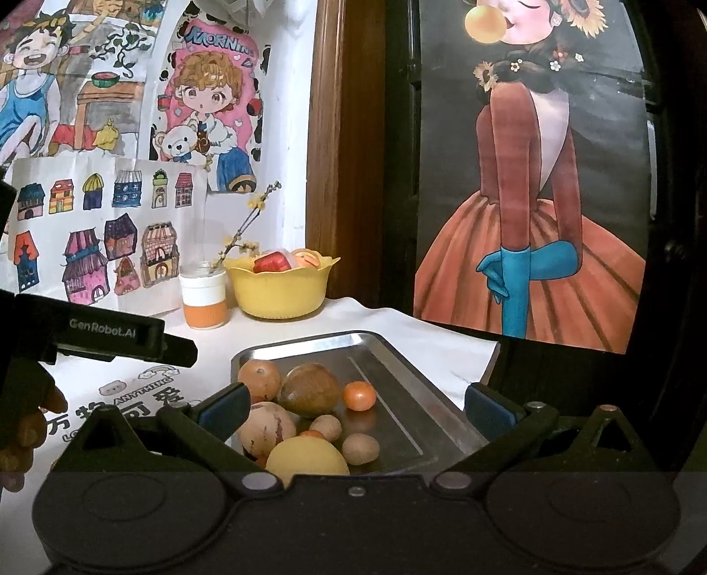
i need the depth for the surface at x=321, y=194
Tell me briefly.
Around 688mm.
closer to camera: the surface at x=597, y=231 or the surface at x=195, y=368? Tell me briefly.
The surface at x=195, y=368 is in front.
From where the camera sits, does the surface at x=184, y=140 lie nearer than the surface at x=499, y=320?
Yes.
